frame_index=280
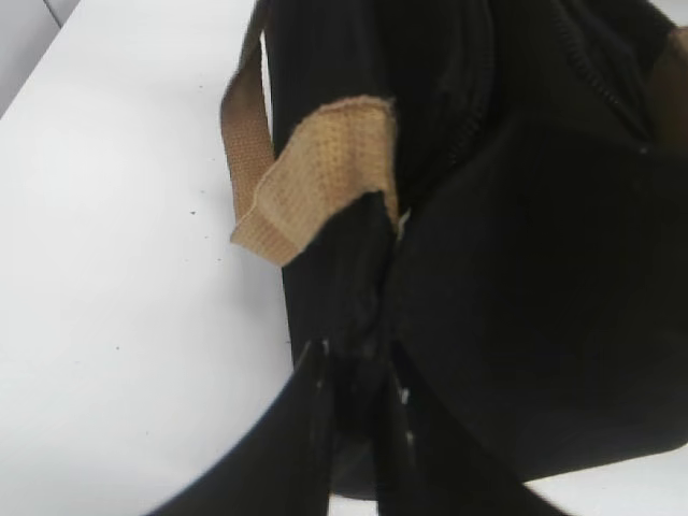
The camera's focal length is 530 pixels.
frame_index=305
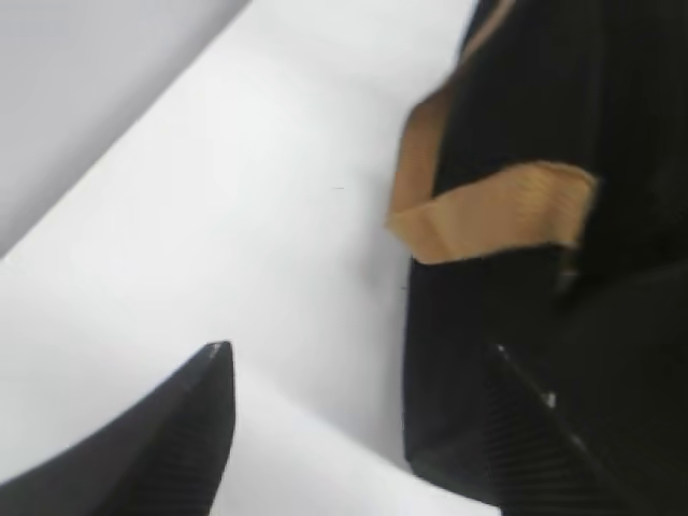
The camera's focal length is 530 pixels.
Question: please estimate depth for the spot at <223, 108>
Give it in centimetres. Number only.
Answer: 37.0

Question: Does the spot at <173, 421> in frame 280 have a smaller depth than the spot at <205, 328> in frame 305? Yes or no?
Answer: Yes

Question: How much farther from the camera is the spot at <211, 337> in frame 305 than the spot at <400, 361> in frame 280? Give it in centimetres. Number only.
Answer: 17.7

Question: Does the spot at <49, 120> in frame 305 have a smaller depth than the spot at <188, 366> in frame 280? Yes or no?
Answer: No

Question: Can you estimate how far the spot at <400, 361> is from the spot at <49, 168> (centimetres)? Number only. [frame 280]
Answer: 29.0

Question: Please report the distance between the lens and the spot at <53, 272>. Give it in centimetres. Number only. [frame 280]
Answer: 28.0

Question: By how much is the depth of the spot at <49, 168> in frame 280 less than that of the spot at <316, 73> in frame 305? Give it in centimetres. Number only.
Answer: 8.6

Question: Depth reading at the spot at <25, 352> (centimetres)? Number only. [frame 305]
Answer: 25.9

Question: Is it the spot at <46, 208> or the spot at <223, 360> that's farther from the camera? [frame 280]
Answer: spot at <46, 208>

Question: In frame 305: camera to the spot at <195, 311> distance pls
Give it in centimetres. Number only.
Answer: 29.0

